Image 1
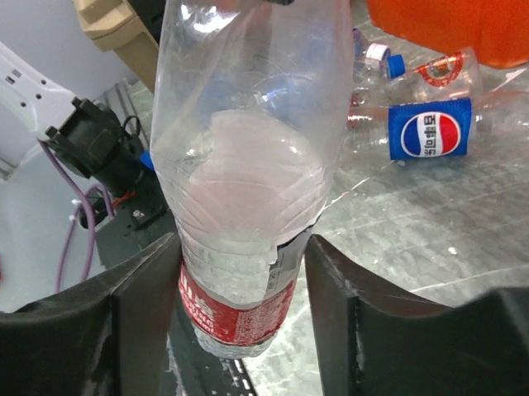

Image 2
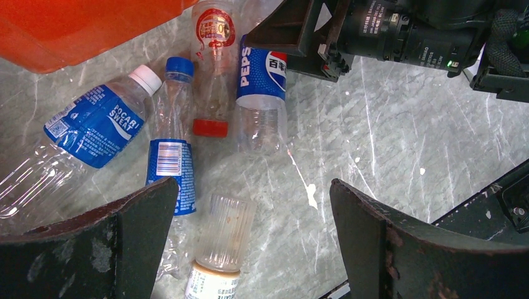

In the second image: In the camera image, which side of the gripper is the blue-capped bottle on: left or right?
left
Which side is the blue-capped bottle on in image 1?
right
